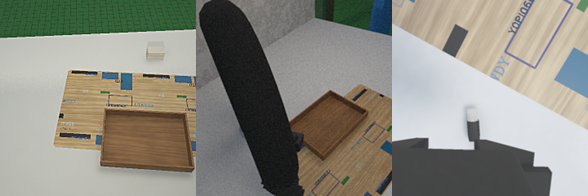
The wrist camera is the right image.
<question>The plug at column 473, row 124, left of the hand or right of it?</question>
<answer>Hmm, right.</answer>
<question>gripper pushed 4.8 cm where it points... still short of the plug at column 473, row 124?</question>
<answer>yes</answer>
